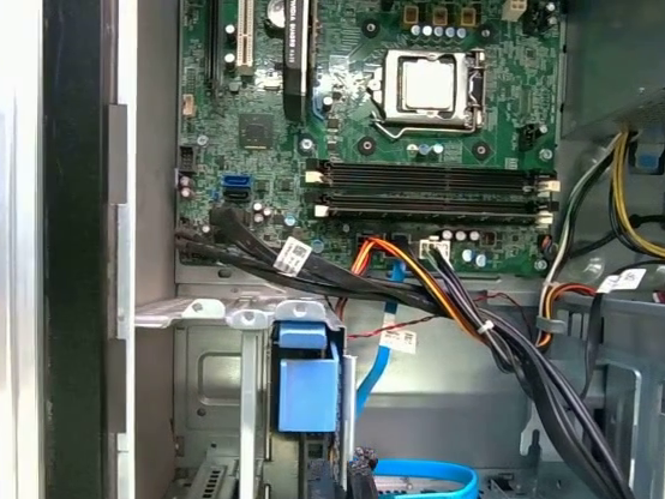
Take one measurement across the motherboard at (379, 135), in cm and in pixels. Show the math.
Physical span ~ 24.6 cm
Opposite edges: (179, 132), (557, 138)
Apparent span = sqrt((557 - 179)**2 + (138 - 132)**2) = 378 px
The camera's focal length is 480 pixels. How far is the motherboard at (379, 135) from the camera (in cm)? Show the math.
Depth = focal length * physical span / apparent span = 480 * 24.6 / 378 = 31.2 cm
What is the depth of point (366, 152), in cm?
30.5
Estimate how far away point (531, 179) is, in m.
0.30
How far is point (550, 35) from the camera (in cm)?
30.6
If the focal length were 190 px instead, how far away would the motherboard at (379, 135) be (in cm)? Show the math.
Depth = focal length * physical span / apparent span = 190 * 24.6 / 378 = 12.4 cm
